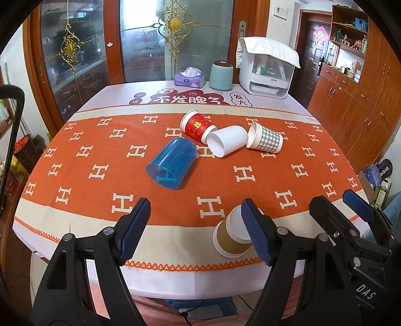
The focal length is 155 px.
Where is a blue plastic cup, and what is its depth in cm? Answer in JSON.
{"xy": [172, 163], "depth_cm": 28.6}
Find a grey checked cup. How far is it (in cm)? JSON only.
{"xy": [264, 138], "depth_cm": 36.1}
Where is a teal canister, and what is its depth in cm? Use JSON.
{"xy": [220, 75], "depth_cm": 63.8}
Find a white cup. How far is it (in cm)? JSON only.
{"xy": [226, 144], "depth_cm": 34.5}
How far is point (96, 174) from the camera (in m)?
0.317
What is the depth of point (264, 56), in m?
0.561
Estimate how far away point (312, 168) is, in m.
0.369
